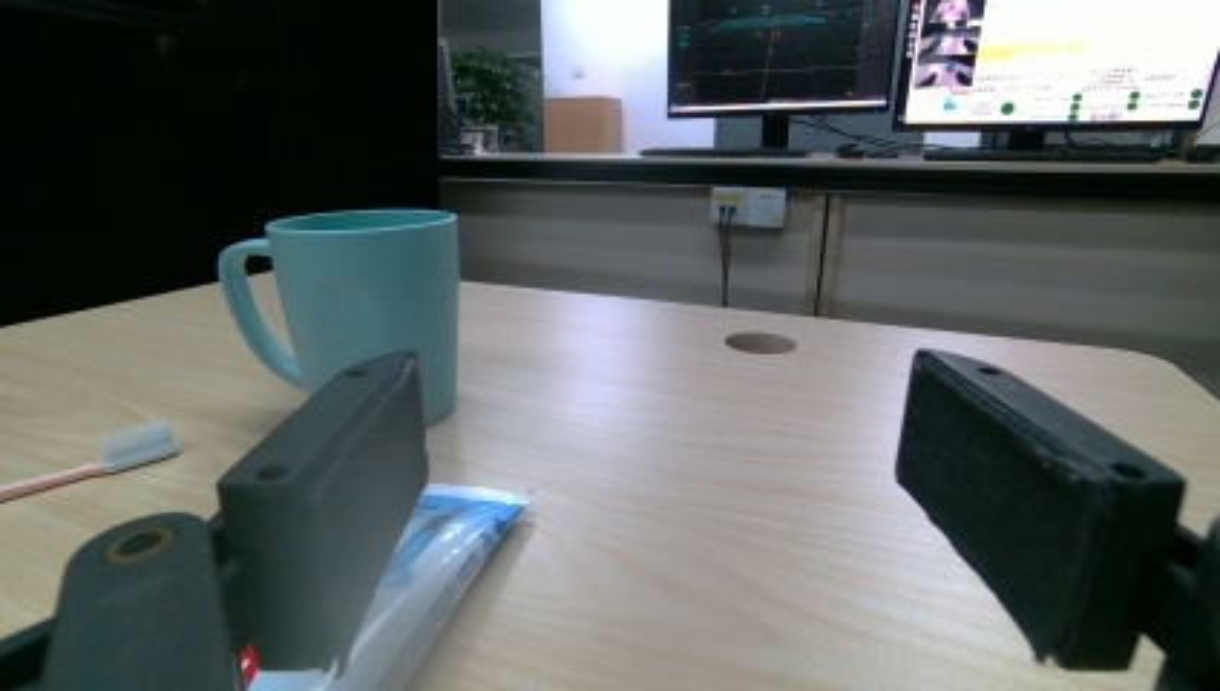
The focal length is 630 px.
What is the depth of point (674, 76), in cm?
176.3
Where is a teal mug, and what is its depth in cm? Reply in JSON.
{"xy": [361, 263], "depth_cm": 26.6}
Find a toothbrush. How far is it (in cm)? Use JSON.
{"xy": [136, 444], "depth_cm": 29.5}
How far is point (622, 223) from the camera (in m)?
1.577
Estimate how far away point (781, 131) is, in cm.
177.5
